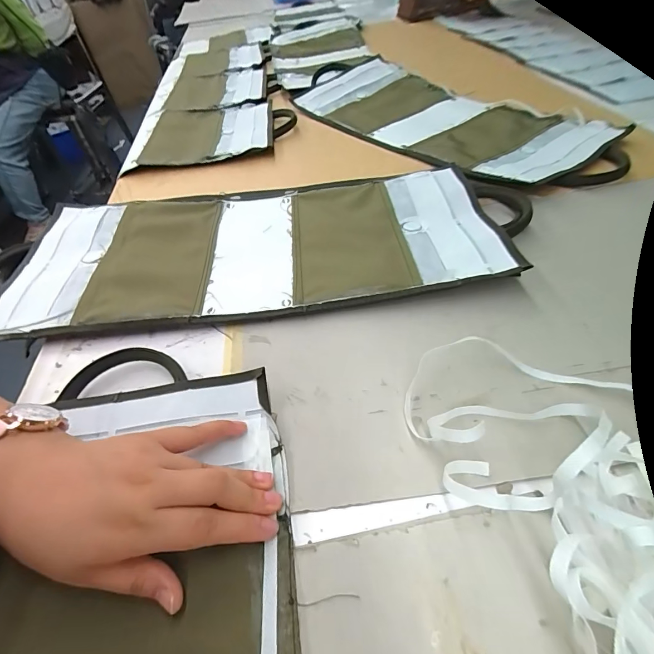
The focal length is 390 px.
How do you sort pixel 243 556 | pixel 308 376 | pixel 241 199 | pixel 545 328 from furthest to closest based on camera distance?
pixel 241 199 > pixel 545 328 > pixel 308 376 > pixel 243 556

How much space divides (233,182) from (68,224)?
24.8cm

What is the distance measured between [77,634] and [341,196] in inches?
18.30

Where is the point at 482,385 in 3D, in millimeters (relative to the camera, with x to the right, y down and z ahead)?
(122, 46, 303)

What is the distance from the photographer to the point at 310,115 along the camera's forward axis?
0.728 m

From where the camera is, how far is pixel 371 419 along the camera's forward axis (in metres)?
0.293

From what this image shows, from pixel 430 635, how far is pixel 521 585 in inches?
2.29

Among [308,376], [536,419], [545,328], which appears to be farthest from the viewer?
[545,328]

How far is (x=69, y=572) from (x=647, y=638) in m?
0.276

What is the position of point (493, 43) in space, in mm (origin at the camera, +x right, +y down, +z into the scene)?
(409, -697, 950)

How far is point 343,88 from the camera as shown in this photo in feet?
2.506

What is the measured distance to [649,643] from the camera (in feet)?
0.540

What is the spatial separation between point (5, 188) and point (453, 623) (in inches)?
97.26

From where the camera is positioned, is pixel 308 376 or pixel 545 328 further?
pixel 545 328

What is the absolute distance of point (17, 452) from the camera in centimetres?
22.2

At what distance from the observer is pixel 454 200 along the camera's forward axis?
0.454m

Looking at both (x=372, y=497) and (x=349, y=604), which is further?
(x=372, y=497)

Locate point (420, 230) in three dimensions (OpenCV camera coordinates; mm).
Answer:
(105, -107, 430)

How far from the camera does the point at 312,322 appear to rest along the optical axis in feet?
1.200

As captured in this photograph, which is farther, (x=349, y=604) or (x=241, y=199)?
(x=241, y=199)

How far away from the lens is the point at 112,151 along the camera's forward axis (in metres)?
2.333

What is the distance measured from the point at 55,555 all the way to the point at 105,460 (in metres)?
0.049

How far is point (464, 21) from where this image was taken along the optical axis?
111.8cm
